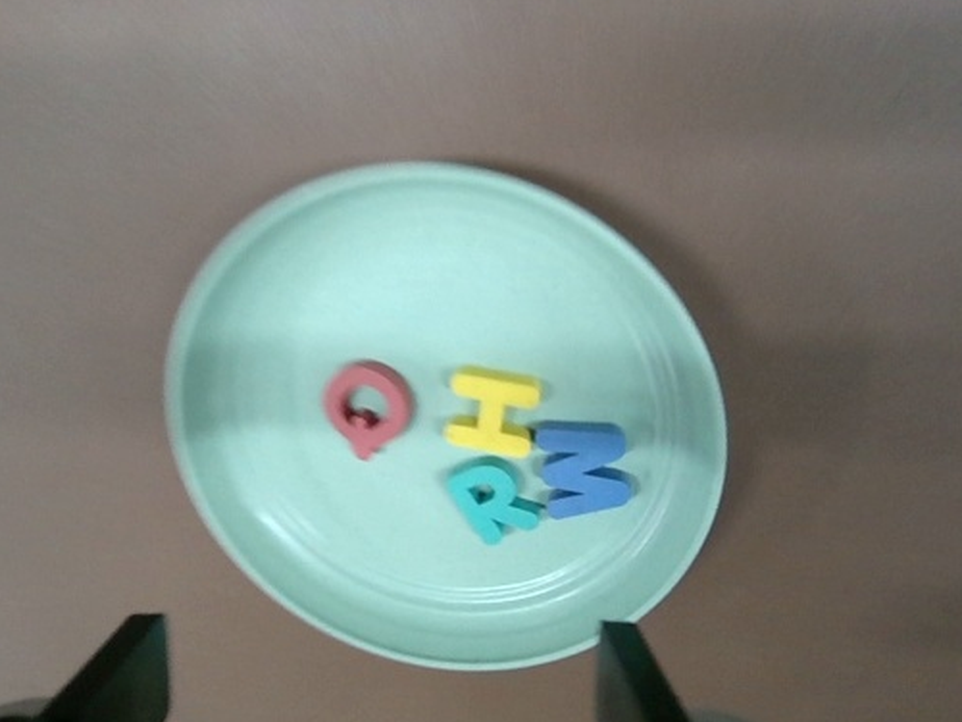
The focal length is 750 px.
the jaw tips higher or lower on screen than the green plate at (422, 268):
Lower.
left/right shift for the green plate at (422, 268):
Right 0.7 centimeters.
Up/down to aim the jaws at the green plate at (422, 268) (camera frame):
Up.
